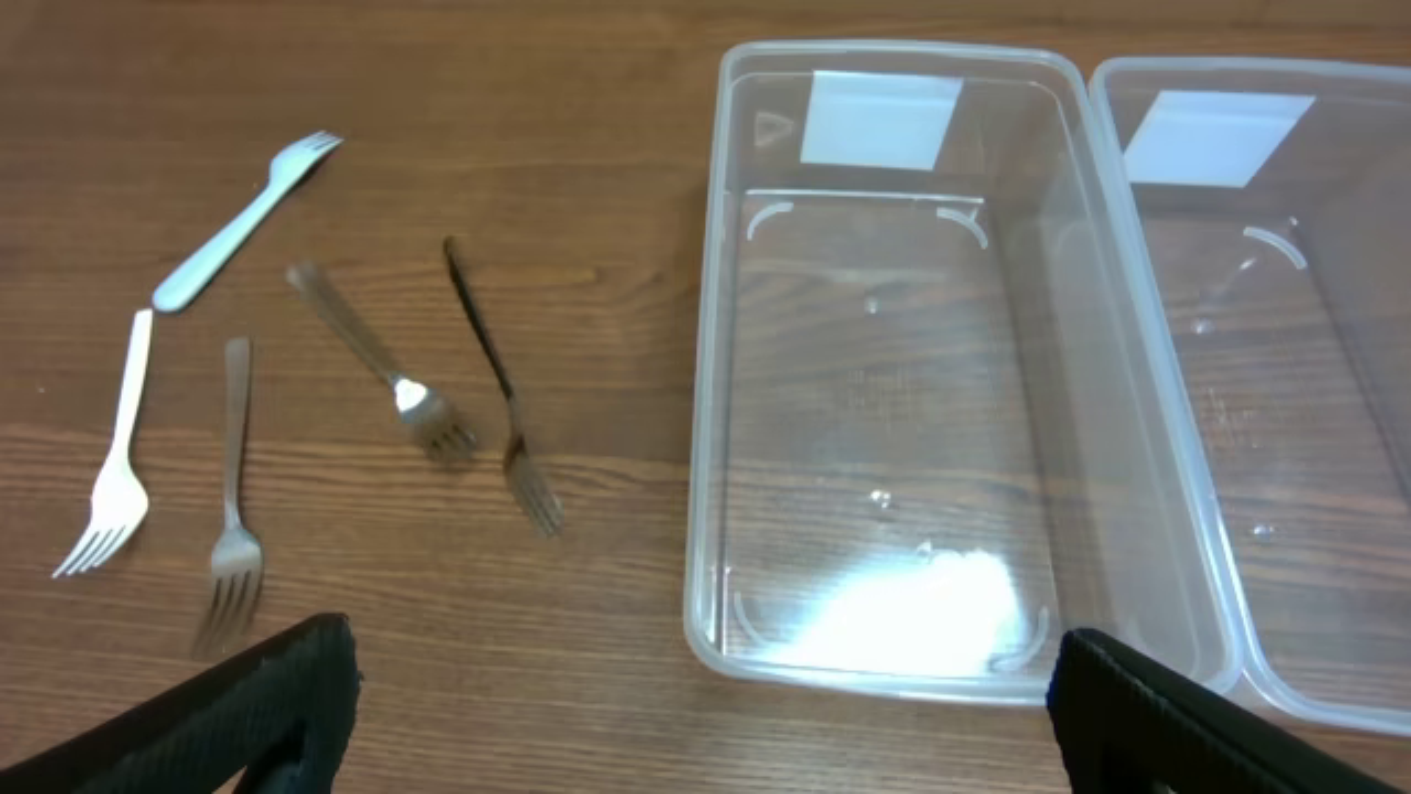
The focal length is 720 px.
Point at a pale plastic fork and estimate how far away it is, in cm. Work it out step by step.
Position in the image: (300, 155)
Endpoints: (158, 308), (323, 133)
Size in pixels = sqrt((323 - 158)**2 + (308 - 133)**2) = 241 px
Real size ~ 15.3 cm
Depth = focal length * real size / size in pixels = 720 * 15.3 / 241 = 45.7 cm
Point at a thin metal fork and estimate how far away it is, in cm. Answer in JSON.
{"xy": [541, 506], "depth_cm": 35.9}
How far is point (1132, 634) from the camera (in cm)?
31.4
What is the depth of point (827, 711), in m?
0.314
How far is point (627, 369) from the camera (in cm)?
39.6
